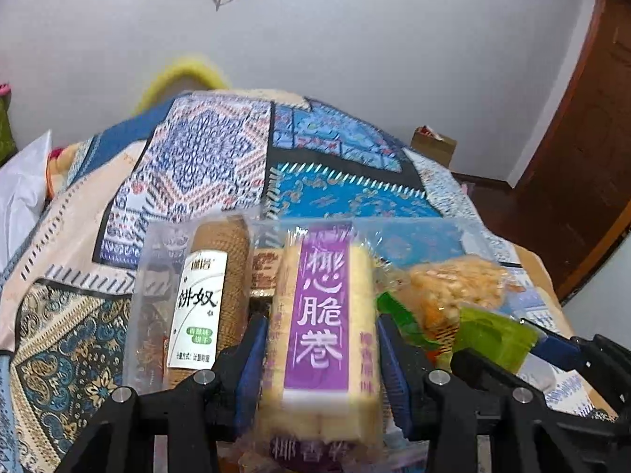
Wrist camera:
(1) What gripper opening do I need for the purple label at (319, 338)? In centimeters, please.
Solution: That'd be about 2.1 centimeters.
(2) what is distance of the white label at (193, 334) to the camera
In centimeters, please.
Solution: Close to 11.2 centimeters.
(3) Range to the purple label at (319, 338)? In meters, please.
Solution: About 0.098 meters.
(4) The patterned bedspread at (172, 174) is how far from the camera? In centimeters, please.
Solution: Around 28.2 centimeters.
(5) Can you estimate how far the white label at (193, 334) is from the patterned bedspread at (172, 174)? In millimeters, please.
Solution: Roughly 235 millimeters.
